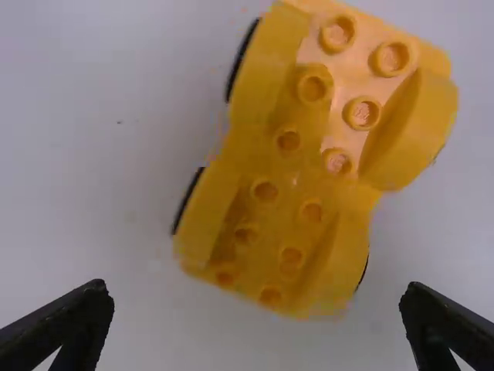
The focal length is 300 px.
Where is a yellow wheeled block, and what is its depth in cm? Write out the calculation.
Pixel: (343, 100)
Edge pixels: (256, 301), (378, 19)
Size in pixels = √((378 − 256)² + (301 − 19)²) = 307 px
Actual size ≈ 8.4 cm
Distance = focal length × actual size ÷ size in pixels = 300 × 8.4 ÷ 307 = 8.2 cm
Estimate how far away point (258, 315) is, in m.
0.123
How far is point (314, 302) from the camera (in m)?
0.085
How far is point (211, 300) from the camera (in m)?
0.123
